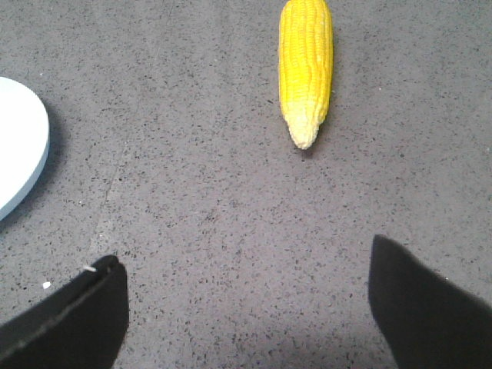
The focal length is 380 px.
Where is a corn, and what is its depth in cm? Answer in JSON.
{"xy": [306, 38], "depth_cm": 34.2}
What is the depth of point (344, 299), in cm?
25.3
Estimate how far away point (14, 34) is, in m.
0.42
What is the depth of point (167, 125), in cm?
34.4
